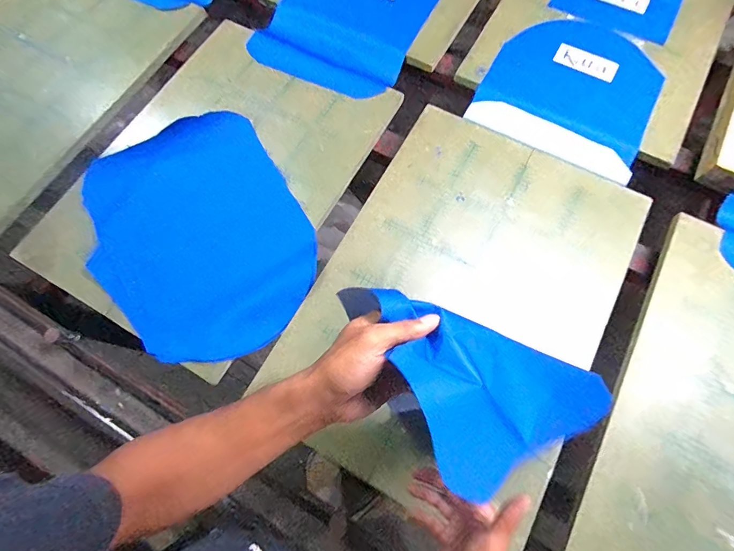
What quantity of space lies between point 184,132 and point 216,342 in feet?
1.30

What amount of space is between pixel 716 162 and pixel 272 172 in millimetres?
788

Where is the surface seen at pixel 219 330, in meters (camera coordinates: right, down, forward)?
(-0.238, 0.090, 0.625)

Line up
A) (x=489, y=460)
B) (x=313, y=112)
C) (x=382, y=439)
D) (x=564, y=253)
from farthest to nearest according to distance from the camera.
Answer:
1. (x=313, y=112)
2. (x=564, y=253)
3. (x=382, y=439)
4. (x=489, y=460)

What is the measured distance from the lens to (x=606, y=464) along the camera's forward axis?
0.55 m

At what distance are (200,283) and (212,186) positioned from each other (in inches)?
7.15

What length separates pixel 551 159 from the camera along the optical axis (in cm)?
71.2

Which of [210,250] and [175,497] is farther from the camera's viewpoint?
[210,250]

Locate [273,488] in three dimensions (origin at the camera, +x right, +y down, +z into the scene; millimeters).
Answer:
(-131, 298, 540)

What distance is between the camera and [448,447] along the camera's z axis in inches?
11.76

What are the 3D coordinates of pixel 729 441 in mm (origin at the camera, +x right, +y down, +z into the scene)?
(521, 238, 553)

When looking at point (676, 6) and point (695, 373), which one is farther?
point (676, 6)

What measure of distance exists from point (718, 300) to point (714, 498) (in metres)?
0.30

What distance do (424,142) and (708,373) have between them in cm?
59.7

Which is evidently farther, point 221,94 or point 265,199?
point 221,94

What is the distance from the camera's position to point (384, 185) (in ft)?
2.31

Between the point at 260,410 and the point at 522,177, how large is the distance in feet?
2.01

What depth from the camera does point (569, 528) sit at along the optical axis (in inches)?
21.02

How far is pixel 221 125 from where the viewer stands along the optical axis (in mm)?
720

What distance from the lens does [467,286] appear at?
25.98 inches

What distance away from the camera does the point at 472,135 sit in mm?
749

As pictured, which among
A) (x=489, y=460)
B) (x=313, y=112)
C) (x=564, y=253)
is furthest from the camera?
(x=313, y=112)

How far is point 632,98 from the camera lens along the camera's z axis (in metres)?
0.77
